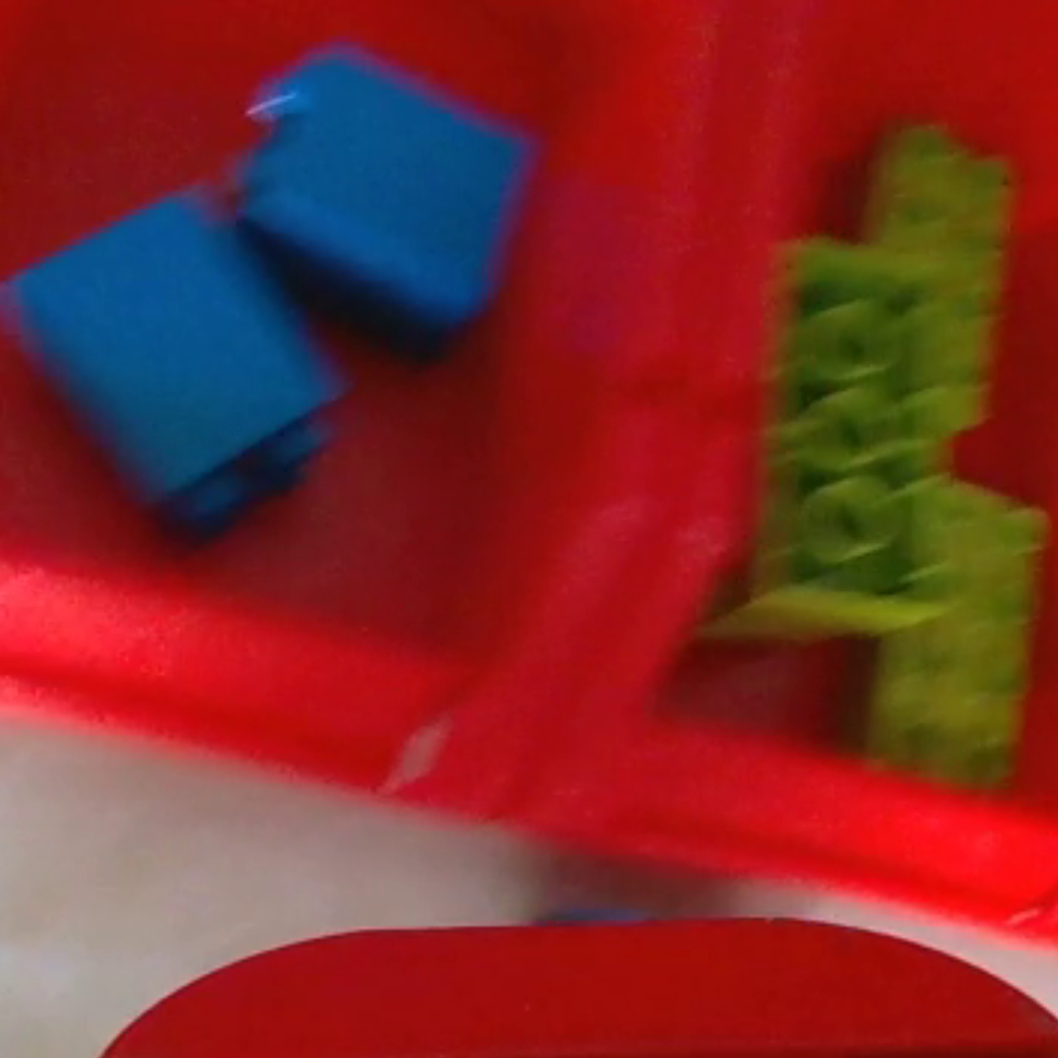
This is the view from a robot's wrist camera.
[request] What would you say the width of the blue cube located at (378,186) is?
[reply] 4.2 cm
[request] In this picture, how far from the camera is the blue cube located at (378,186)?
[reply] 19.0 cm
